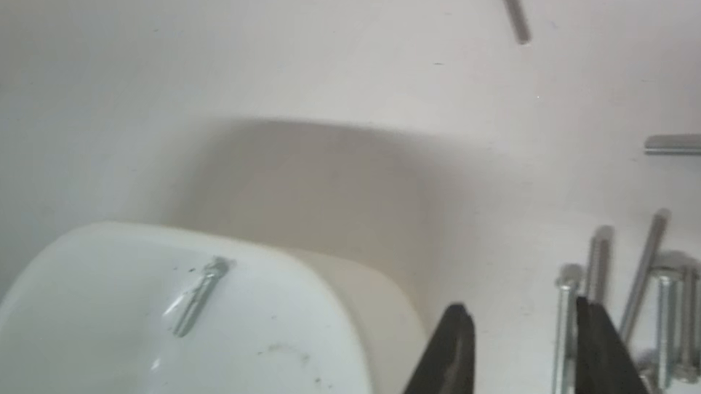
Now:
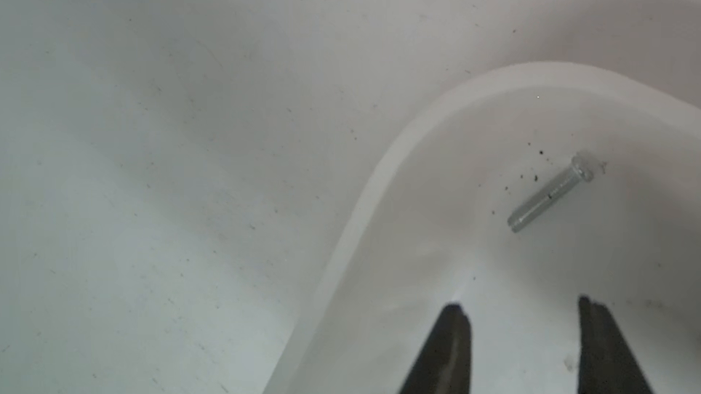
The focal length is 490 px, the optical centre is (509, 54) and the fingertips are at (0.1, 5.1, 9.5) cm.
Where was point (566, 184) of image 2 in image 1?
[207, 286]
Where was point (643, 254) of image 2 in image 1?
[265, 313]
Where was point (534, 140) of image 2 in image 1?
[177, 265]
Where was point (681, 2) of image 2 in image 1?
[267, 123]
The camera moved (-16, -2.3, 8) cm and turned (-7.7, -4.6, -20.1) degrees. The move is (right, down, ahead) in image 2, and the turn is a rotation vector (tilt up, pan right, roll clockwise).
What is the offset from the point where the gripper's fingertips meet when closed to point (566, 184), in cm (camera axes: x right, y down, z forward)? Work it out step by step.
In image 1: (207, 286)
Lens distortion: small
Corrected for the turn = (207, 286) rotated by (7.7, 4.6, 20.1) degrees = (224, 103)
Parallax in x = 224 − 566 = -342 px
Pixels from centre = 224 − 509 = -285 px
Depth = (focal length × move right − pixels from centre × move ahead) ÷ parallax = (490 × (-16) − (-285) × 8) ÷ (-342) = (-7840 − (-2280)) ÷ (-342) = -5560 ÷ (-342) = 16.3 cm
Right of the camera ≈ 1.9 cm
Down from the camera ≈ 4.0 cm
From the fingertips = (right, down, depth) − fingertips = (1.9, 4.0, 16.3) − (0.1, 5.1, 9.5) = (1.8, -1.1, 6.8) cm
Between the fingers? no
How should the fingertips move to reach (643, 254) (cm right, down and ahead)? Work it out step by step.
In image 1: (265, 313)
Lens distortion: small
Corrected for the turn = (265, 313) rotated by (7.7, 4.6, 20.1) degrees = (266, 144)
Parallax in x = 266 − 643 = -377 px
Pixels from centre = 266 − 509 = -243 px
Depth = (focal length × move right − pixels from centre × move ahead) ÷ parallax = (490 × (-16) − (-243) × 8) ÷ (-377) = (-7840 − (-1944)) ÷ (-377) = -5896 ÷ (-377) = 15.6 cm
Right of the camera ≈ 4.3 cm
Down from the camera ≈ 6.0 cm
From the fingertips = (right, down, depth) − fingertips = (4.3, 6.0, 15.6) − (0.1, 5.1, 9.5) = (4.2, 0.9, 6.1) cm
Between the fingers? no
